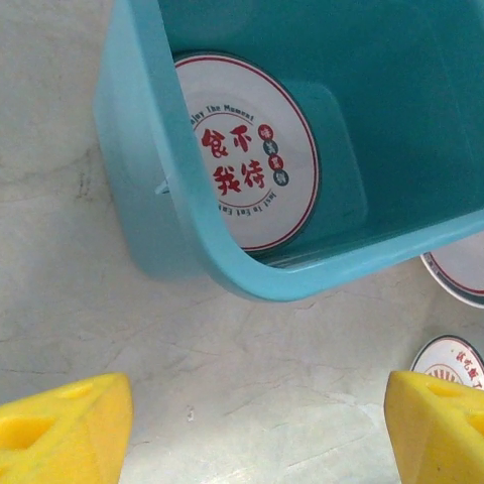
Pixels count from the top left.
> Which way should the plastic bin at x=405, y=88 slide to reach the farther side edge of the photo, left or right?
left
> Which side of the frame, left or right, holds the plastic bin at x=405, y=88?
right
